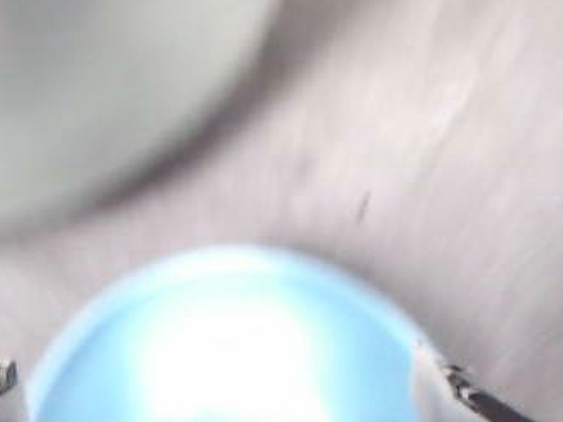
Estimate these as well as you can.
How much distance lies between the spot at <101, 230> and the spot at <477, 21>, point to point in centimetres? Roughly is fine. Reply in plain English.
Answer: The estimated distance from the spot at <477, 21> to the spot at <101, 230> is 16cm.
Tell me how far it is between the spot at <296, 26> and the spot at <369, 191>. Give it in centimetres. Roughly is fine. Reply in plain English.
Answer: The distance separating the spot at <296, 26> and the spot at <369, 191> is roughly 7cm.
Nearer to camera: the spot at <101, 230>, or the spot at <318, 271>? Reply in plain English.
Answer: Looking at the spot at <101, 230> and the spot at <318, 271>, what sits nearer the lens is the spot at <318, 271>.
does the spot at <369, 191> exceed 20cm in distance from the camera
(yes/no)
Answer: Yes
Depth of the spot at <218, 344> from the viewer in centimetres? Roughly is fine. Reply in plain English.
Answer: The distance from the camera to the spot at <218, 344> comes out to 24cm.
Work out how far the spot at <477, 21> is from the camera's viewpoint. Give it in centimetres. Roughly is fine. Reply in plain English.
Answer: The spot at <477, 21> lies at roughly 30cm from the camera.
